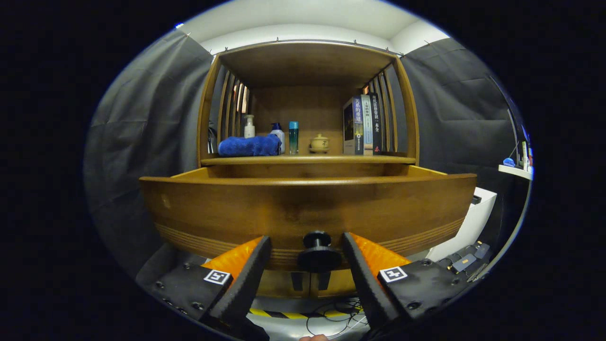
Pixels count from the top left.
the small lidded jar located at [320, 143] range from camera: 0.602 m
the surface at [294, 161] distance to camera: 0.329 m
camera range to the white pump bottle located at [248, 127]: 0.587 m
